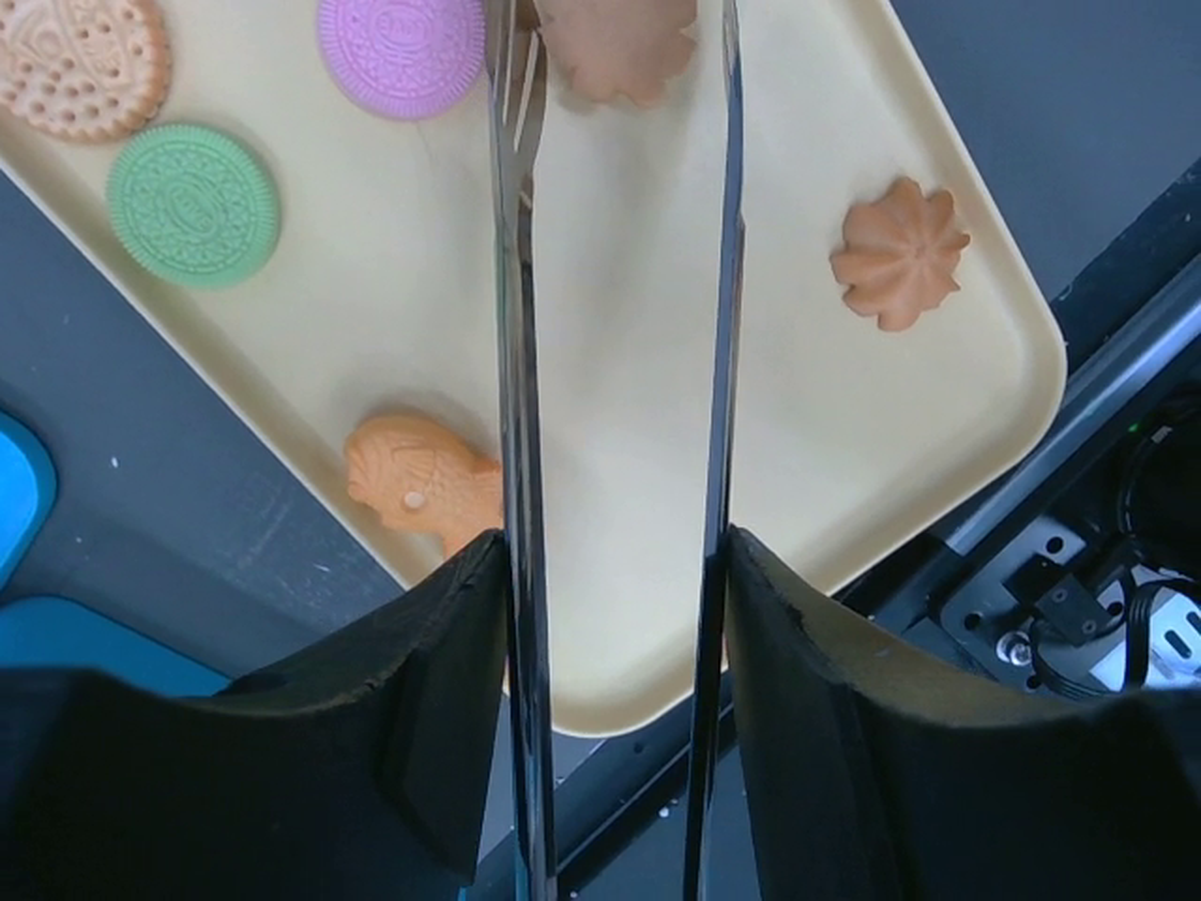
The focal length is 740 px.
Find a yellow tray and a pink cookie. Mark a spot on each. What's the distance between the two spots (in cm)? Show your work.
Yellow tray: at (789, 488), depth ≈ 25.5 cm
Pink cookie: at (400, 51), depth ≈ 20.0 cm
Gap across the image ≈ 17.2 cm
Depth gap = 25.5 - 20.0 = 5.5 cm
Distance = √(gap across the image² + depth gap²) = √(17.2² + 5.5²) = 18.1 cm
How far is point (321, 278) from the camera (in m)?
0.219
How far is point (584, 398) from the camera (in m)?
0.238
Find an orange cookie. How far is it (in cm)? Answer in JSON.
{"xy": [616, 47], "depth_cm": 20.6}
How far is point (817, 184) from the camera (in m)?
0.227
